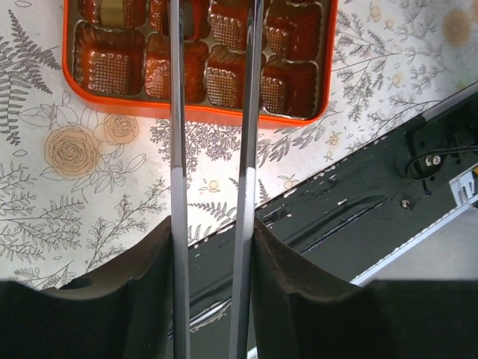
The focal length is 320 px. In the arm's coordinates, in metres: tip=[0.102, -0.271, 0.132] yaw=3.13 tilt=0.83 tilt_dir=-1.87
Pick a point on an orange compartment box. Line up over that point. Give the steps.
Orange compartment box: pixel (116, 41)
Going straight down, the gripper lands at: (169, 191)
Offset right in the picture ≈ -0.040 m
Offset up in the picture ≈ 0.111 m
Picture right, in the arm's axes = (cos(yaw), sin(yaw)) = (cos(3.13), sin(3.13)) = (-1.000, 0.012)
Picture up, in the arm's axes = (-sin(yaw), cos(yaw)) = (-0.012, -1.000)
Move = offset right × picture right + offset up × picture up = -0.040 × (-1.000, 0.012) + 0.111 × (-0.012, -1.000) = (0.039, -0.111) m
Goal = tip + move = (0.102, -0.271) + (0.039, -0.111) = (0.141, -0.382) m
Distance to move = √(0.039² + (-0.111)²) = 0.118 m
Lined up before the move (within 0.02 m)? 0.118 ≥ 0.02, so no
